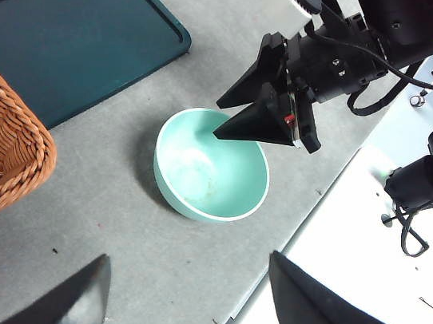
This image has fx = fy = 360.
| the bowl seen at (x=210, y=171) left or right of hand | right |
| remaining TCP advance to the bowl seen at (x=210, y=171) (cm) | 27.8 |
